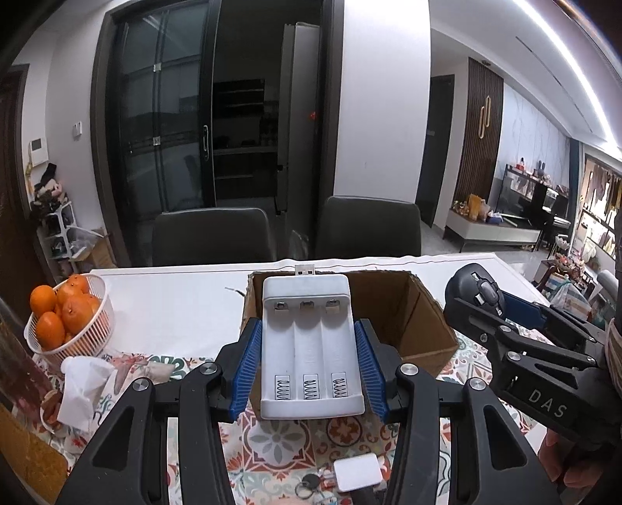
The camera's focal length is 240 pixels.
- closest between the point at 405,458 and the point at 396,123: the point at 405,458
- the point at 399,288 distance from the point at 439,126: 313.4 centimeters
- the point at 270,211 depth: 277.4 centimeters
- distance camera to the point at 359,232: 79.4 centimeters
